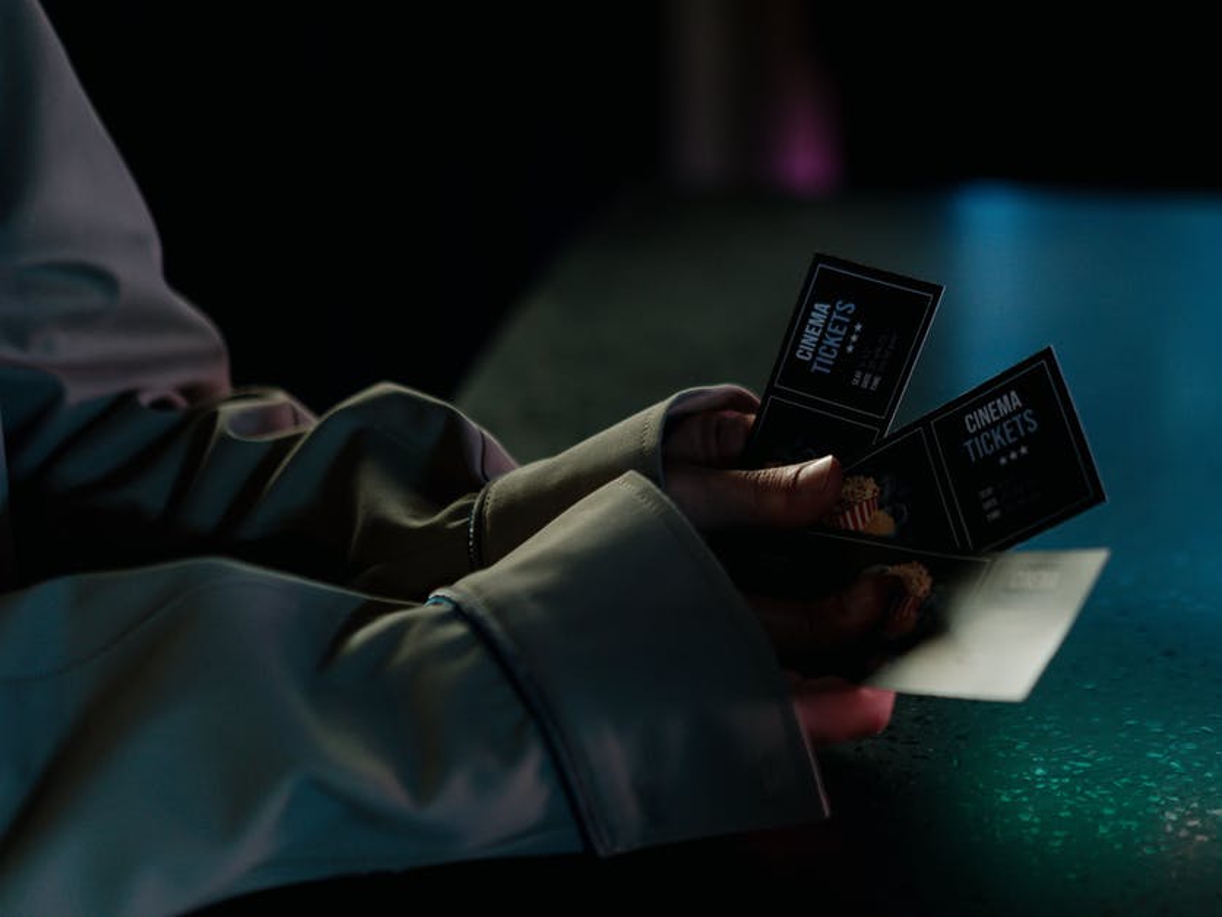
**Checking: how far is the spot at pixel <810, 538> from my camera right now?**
107.2 cm, roughly.

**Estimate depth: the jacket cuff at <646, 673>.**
Roughly 95.8 cm from the viewpoint.

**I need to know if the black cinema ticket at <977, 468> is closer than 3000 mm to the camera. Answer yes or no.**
Yes

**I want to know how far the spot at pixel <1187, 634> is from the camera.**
It's 118.3 cm away.

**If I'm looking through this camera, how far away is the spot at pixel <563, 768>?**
94.4 cm.

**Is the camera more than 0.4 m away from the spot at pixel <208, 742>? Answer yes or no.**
Yes

